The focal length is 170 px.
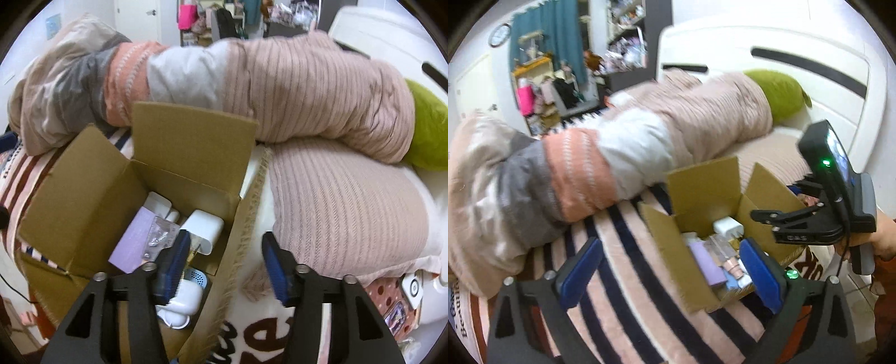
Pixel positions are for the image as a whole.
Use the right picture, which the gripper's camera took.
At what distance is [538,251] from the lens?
1.046 feet

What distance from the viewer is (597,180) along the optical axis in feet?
1.075

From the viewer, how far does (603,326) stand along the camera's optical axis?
0.214 m

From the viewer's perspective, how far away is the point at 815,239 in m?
0.123

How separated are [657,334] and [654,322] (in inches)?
0.90

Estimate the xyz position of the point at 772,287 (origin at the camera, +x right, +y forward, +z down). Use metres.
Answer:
(0.050, 0.064, 0.049)

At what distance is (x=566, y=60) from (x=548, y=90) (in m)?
0.580

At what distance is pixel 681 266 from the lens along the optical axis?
172 mm

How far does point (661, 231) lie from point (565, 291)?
5.78 inches

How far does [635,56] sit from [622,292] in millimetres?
1652

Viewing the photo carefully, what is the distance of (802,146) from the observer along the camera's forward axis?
0.117 meters

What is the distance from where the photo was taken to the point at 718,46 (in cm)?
65.2

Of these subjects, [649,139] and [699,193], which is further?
[649,139]

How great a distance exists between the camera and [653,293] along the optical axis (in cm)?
27.0

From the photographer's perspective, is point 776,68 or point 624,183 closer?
point 624,183

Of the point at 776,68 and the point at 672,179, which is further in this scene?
the point at 776,68

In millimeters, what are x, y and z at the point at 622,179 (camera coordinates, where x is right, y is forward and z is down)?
(-104, 353, -20)
